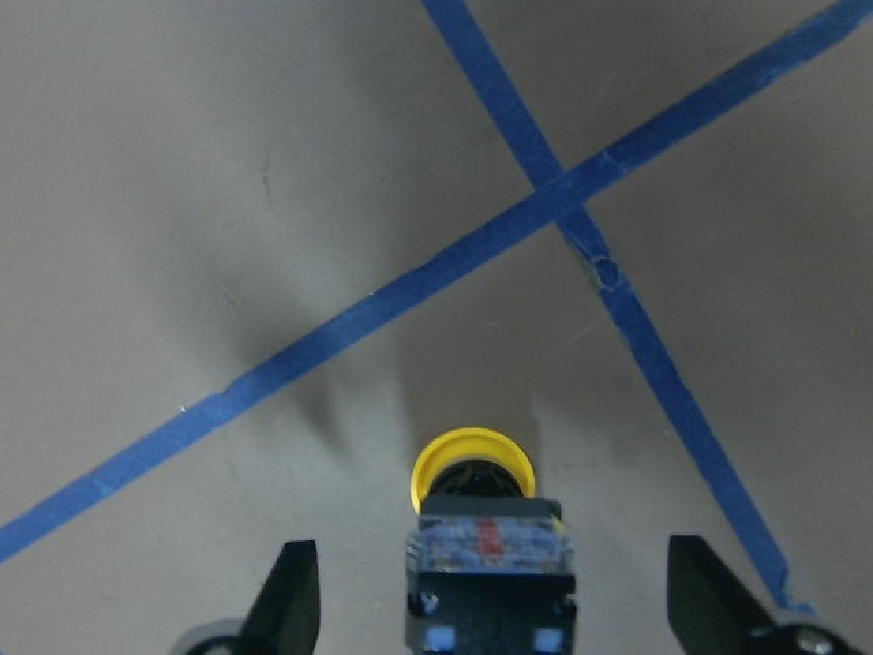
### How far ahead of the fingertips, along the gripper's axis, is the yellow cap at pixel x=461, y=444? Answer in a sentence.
Measured along the approach axis, the fingertips are short of the yellow cap at pixel x=461, y=444 by 3.7 cm.

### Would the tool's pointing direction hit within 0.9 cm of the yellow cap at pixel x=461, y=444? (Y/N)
N.

